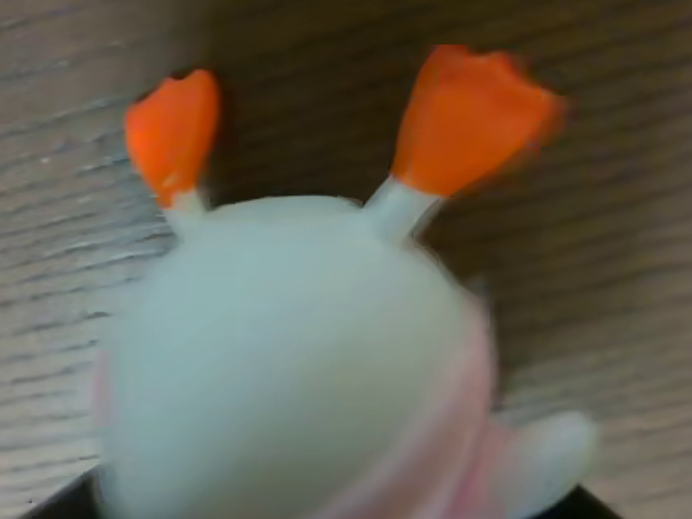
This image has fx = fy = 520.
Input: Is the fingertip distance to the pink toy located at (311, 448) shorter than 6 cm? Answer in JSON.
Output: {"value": true}
